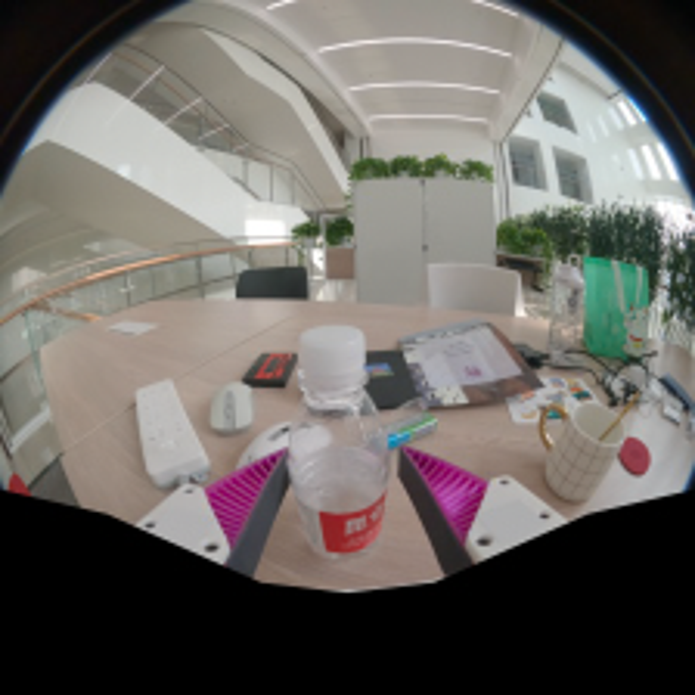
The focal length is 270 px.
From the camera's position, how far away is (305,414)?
116 mm

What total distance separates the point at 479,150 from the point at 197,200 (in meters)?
6.14

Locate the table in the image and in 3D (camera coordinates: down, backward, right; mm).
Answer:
(125, 358), at (32, -520, -581)

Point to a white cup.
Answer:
(581, 457)

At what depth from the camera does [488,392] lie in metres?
0.35

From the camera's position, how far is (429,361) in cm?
44.8

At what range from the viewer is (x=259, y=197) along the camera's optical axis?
409.3cm

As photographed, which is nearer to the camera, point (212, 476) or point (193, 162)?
point (212, 476)

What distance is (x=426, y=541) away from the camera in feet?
0.52

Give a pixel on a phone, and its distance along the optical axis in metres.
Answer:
(274, 370), 0.424 metres

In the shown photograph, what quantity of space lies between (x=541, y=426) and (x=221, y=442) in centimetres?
36.1

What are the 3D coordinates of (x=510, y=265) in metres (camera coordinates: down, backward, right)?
(-0.889, -2.506, 1.774)

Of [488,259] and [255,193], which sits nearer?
[488,259]

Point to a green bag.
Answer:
[609,302]

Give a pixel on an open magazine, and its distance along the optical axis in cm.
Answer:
(466, 364), 41.5 cm

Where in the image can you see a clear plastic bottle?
[339, 488]

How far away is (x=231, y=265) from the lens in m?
3.94

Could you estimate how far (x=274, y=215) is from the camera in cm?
414.8

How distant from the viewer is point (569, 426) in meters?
0.18

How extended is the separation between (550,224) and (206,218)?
483.8cm

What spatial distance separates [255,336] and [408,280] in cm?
236.5

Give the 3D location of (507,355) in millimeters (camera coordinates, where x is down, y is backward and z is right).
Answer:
(16, -409, 271)

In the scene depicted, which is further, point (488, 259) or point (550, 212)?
point (550, 212)
